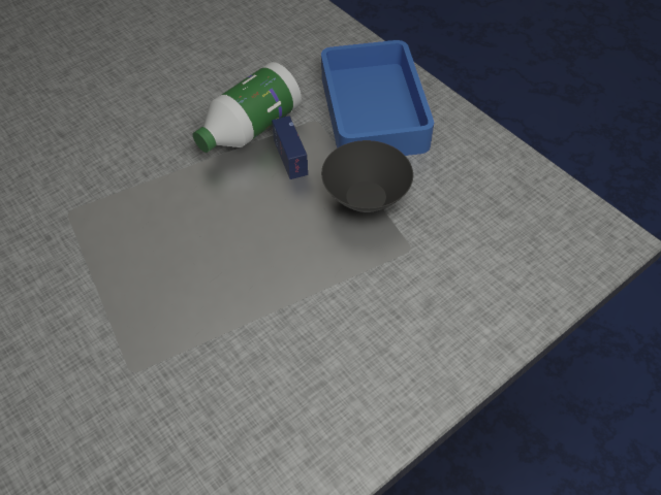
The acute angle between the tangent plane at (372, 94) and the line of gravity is 90°.
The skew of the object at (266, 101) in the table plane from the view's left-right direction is 47°.
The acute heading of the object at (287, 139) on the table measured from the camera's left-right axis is 71°.
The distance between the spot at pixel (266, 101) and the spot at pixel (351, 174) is 144 millimetres.
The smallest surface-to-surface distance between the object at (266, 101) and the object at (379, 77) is 37 millimetres.
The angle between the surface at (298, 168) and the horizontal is 90°.
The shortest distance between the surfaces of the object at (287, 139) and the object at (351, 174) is 28 millimetres.
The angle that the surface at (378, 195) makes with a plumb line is 90°.
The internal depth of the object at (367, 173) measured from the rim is 42 millimetres.
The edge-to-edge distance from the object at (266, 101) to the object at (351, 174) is 105 millimetres.
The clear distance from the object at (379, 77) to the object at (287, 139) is 48 millimetres.
